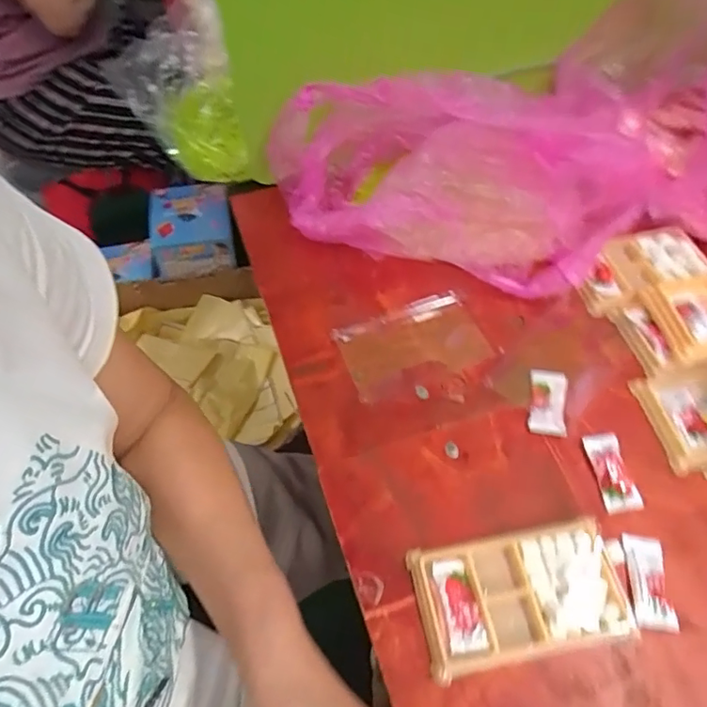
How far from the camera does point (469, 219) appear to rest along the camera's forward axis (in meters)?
0.53

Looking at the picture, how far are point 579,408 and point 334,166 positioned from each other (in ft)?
1.19

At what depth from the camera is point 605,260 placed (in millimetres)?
528

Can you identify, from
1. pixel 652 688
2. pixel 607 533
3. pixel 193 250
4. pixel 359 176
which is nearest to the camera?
pixel 652 688

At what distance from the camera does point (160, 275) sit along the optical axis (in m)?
1.05

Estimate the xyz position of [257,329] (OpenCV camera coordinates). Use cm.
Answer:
(-19.6, -4.9, 109.2)

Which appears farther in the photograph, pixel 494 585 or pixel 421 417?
pixel 421 417

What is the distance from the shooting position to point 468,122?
1.729 ft

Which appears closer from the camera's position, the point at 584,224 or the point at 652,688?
the point at 652,688

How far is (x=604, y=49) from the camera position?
64.3cm

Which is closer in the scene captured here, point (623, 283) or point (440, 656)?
point (440, 656)

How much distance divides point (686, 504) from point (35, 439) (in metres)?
0.43

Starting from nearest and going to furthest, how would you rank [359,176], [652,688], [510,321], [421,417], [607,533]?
[652,688], [607,533], [421,417], [510,321], [359,176]

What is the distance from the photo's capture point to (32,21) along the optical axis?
95.3 centimetres

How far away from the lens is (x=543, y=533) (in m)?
0.38

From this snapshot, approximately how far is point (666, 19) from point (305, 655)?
2.474 ft

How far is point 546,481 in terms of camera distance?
16.41 inches

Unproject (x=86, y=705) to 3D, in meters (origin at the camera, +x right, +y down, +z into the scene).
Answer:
(-0.119, 0.157, 0.240)

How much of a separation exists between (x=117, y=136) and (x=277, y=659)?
1.08m

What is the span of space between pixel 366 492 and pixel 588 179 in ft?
1.27

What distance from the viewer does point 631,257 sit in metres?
0.54

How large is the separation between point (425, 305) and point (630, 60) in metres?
0.45

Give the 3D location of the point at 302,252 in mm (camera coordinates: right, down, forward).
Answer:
(-55, -108, 571)
